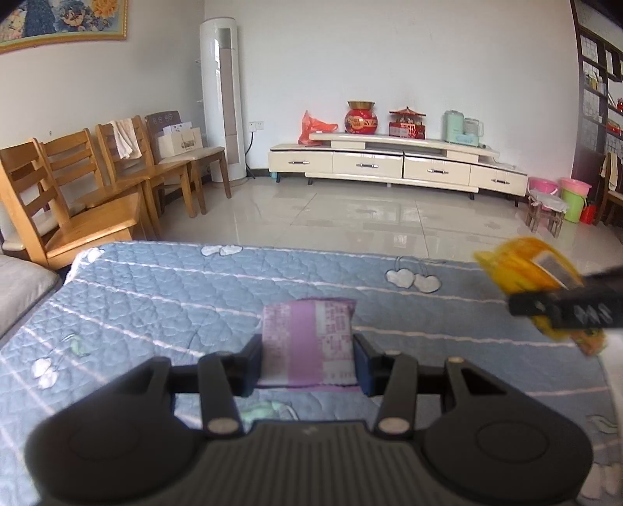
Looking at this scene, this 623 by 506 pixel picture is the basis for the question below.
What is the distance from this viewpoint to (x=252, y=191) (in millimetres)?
2275

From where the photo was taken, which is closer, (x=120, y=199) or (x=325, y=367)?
(x=325, y=367)

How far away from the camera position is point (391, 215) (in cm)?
180.3

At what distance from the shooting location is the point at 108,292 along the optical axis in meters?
0.335

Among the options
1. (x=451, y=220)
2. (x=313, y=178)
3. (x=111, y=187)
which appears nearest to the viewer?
(x=111, y=187)

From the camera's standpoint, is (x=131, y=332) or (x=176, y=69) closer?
(x=131, y=332)

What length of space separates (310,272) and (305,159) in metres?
2.087

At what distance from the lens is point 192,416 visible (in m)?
0.191

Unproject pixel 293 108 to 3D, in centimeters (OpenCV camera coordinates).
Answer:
(-14.2, -142.0, 223.6)

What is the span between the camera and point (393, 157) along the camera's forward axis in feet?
6.724

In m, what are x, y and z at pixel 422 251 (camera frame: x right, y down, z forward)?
(0.580, -0.106, 1.409)

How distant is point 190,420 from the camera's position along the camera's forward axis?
18.6cm

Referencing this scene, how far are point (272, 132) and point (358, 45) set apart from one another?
1.110 m

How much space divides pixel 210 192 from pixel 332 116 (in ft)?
3.986

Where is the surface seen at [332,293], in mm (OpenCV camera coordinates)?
(26, 24, 322)

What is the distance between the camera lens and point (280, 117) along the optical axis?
2.308 m

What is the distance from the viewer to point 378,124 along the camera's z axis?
7.042 feet

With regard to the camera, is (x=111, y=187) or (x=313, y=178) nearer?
(x=111, y=187)

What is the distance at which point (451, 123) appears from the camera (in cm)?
189.8

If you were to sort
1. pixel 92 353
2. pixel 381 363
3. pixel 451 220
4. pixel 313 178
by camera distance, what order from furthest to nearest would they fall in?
pixel 313 178 > pixel 451 220 > pixel 92 353 > pixel 381 363

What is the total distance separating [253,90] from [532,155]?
2591 millimetres

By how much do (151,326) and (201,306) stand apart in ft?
0.208

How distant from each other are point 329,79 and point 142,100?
1494 millimetres
